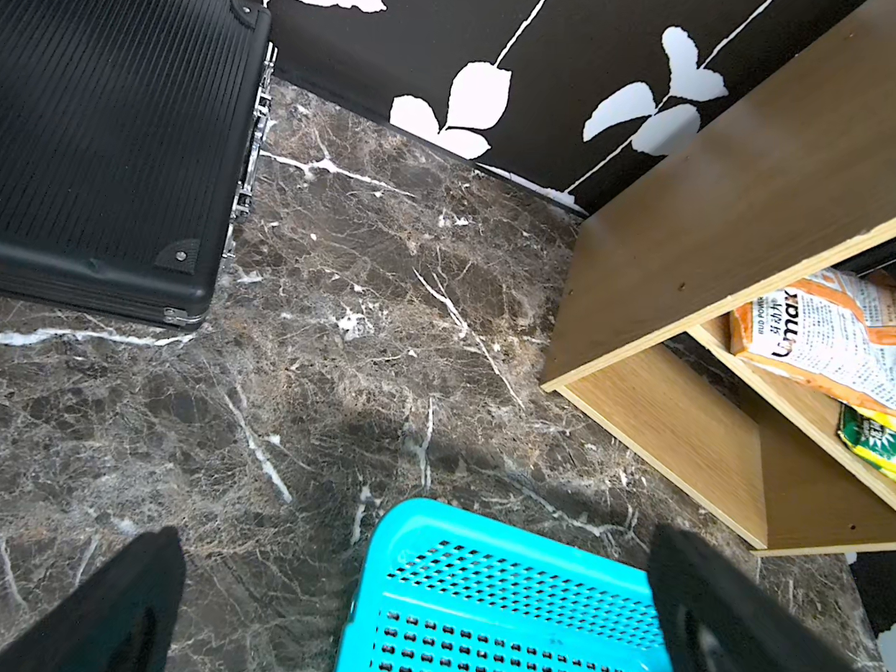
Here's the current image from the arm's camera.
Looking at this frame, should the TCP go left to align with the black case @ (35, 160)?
yep
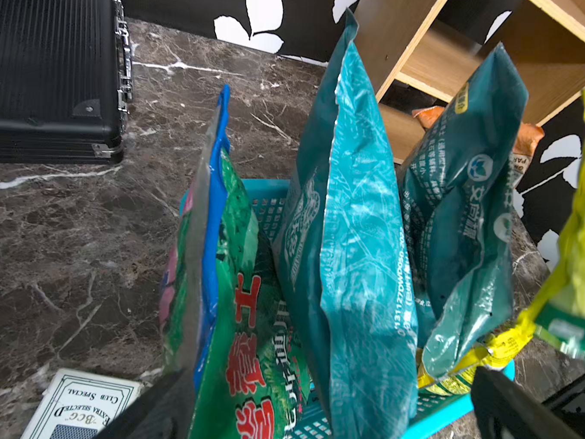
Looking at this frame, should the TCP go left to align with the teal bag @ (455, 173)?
nope
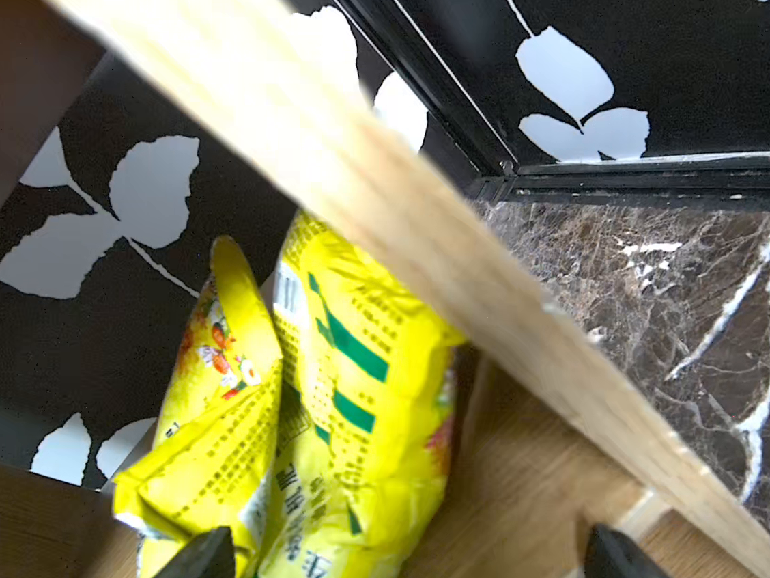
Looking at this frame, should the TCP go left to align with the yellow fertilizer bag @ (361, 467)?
yep
